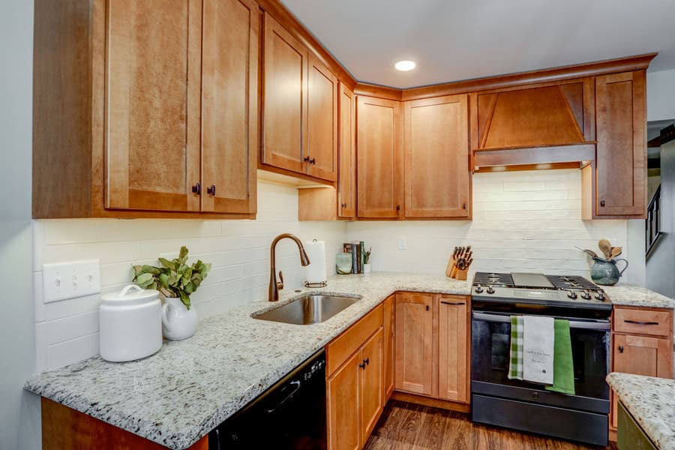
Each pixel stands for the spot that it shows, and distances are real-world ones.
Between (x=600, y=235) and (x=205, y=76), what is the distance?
288cm

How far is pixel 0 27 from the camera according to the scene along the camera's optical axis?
3.31 feet

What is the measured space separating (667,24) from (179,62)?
8.21ft

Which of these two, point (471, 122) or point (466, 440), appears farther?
point (471, 122)

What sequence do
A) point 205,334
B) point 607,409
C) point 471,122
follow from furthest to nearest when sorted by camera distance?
point 471,122 → point 607,409 → point 205,334

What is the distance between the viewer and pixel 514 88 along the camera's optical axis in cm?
259

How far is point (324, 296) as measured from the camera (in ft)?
7.35

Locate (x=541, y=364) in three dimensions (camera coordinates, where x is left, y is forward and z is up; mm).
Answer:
(-1218, 2098, -832)

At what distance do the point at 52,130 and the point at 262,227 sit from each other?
1214 millimetres

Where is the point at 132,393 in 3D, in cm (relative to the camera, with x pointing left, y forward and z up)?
(55, 95, -45)

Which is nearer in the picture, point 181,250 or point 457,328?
point 181,250

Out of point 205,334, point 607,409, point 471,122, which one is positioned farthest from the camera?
point 471,122

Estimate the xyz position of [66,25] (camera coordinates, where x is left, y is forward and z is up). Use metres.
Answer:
(0.76, 0.99, 0.56)

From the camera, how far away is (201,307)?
1.65 m

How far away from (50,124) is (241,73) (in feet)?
2.37

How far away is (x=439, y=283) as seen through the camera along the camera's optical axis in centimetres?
262

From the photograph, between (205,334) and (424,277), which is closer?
(205,334)

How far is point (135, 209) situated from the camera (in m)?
1.04

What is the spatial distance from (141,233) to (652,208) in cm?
359

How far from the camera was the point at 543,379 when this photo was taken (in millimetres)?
2090

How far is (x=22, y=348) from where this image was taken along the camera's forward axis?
3.40ft

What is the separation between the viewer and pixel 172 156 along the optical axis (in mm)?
1158

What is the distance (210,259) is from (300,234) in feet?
2.92
